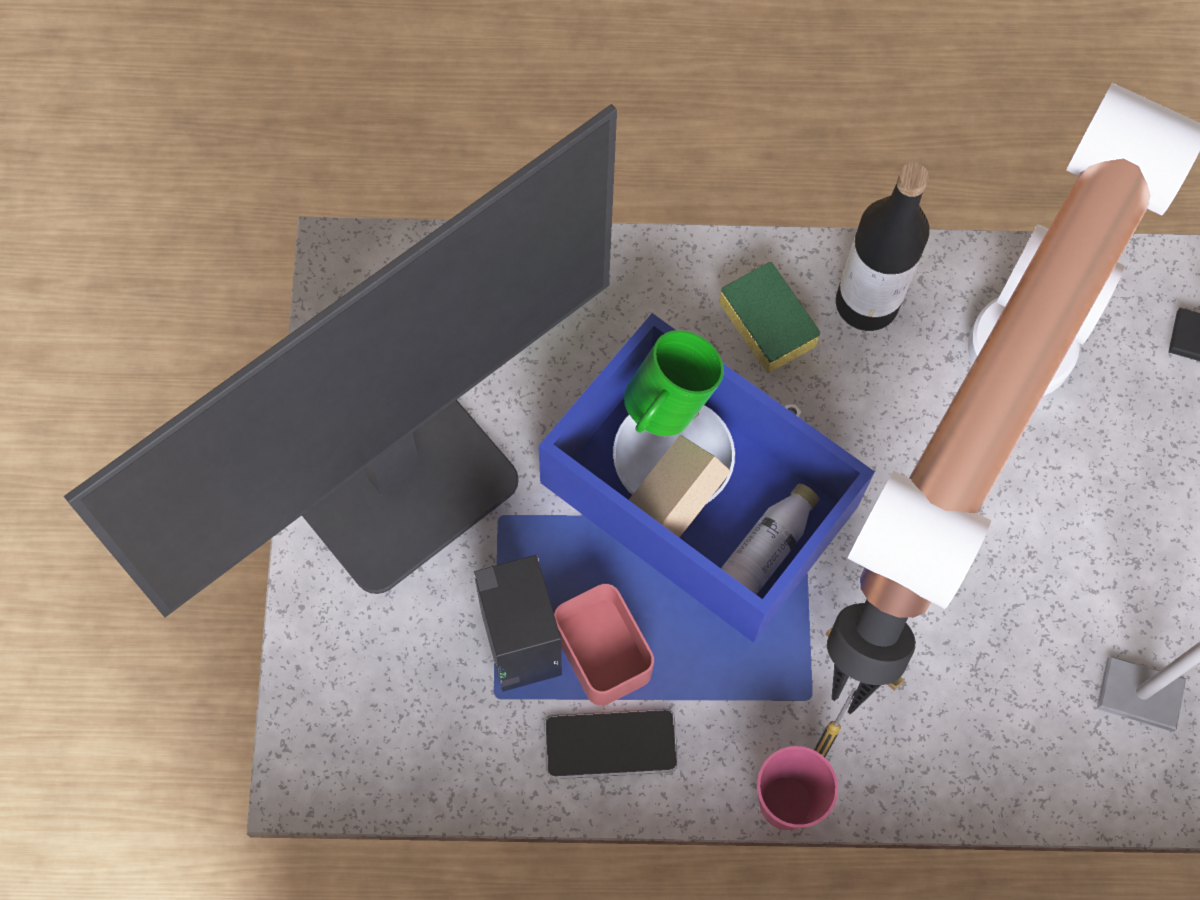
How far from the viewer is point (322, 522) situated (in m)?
1.95

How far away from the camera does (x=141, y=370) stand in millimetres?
2731

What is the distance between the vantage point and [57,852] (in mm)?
2472

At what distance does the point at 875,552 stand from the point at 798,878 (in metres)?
0.99

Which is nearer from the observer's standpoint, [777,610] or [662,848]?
[777,610]

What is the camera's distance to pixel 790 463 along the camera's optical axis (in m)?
1.98

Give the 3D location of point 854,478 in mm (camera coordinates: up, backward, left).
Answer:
(-31, -1888, -275)

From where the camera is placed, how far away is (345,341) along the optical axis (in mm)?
1558

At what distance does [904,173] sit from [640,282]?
0.40 metres

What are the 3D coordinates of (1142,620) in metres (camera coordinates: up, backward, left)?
(-0.189, -1.939, -0.601)

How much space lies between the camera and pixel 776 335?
2011 mm

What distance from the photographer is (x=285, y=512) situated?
1776 millimetres

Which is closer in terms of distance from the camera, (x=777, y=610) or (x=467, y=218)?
(x=467, y=218)

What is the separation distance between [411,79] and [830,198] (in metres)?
0.72

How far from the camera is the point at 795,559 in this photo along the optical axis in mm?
1831

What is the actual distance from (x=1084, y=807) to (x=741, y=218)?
126.8 centimetres

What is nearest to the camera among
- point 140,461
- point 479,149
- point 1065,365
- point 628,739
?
point 140,461
